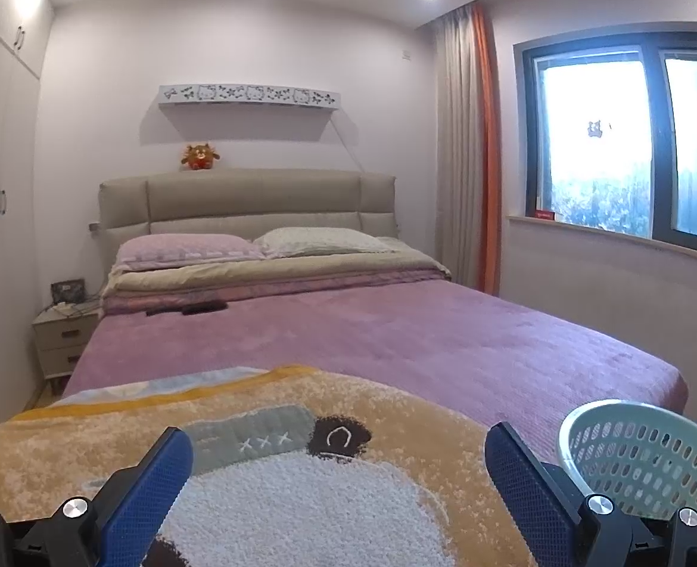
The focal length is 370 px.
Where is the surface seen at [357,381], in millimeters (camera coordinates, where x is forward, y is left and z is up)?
(375, -10, -103)

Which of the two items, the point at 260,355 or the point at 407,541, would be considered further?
the point at 260,355

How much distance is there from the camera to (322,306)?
1.42 m

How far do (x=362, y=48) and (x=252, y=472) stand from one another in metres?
2.87

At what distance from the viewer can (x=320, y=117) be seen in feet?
7.70

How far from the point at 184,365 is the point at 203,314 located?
0.46m

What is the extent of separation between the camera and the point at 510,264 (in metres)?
2.29

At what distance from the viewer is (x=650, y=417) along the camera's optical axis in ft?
1.09

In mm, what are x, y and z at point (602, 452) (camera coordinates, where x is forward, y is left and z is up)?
(361, -340, -210)

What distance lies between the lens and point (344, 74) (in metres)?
2.35

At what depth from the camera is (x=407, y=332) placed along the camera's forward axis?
3.723 ft

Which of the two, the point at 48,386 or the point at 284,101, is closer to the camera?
the point at 48,386

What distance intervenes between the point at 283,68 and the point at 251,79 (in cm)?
23.6

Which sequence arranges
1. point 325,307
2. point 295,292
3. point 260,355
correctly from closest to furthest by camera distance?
point 260,355 < point 325,307 < point 295,292

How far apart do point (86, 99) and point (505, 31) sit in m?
2.79

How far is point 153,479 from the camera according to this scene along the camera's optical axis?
0.07 m

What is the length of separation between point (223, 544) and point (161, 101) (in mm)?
2306

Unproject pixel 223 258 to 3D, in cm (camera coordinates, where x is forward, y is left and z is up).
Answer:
(156.7, 55.4, 12.0)

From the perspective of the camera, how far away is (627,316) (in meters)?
1.52

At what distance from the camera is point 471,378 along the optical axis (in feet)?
2.69

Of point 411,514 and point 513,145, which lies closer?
point 411,514

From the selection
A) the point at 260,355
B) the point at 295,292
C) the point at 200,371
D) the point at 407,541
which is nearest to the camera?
the point at 407,541

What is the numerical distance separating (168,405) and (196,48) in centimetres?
239.6
